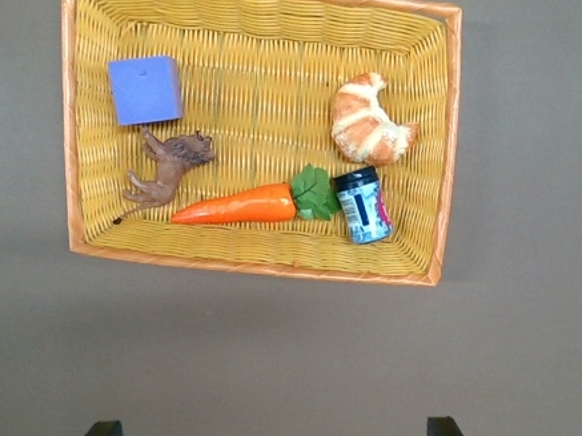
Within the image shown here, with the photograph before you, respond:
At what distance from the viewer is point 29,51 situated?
58.6 cm

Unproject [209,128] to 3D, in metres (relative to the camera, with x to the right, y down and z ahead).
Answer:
(-0.090, -0.100, 0.587)

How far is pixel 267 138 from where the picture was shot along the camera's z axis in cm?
58.5

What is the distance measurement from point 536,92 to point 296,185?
289 millimetres

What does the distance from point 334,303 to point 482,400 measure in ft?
0.719

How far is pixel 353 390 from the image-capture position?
61.1 centimetres

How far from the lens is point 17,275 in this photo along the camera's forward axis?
0.612 meters

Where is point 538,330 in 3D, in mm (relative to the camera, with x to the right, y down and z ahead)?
(296, 135, 597)

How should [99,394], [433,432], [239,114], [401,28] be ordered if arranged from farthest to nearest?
[99,394]
[239,114]
[401,28]
[433,432]

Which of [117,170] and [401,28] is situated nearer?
[401,28]

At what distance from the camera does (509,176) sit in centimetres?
58.0

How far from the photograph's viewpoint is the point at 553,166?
0.578 m

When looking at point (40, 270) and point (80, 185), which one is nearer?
point (80, 185)

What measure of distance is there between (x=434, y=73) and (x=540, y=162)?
16.5 centimetres

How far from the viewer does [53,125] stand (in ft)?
1.948

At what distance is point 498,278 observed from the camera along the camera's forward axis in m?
0.593

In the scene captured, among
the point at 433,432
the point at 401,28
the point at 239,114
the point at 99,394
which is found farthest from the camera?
the point at 99,394

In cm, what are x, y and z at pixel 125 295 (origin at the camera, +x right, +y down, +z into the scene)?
(-19.3, 9.2, 60.9)

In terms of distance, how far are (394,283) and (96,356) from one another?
364 millimetres

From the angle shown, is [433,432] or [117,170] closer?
[433,432]

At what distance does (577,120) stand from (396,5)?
0.249 meters

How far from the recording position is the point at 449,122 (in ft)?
1.707

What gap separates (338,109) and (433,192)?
0.133m
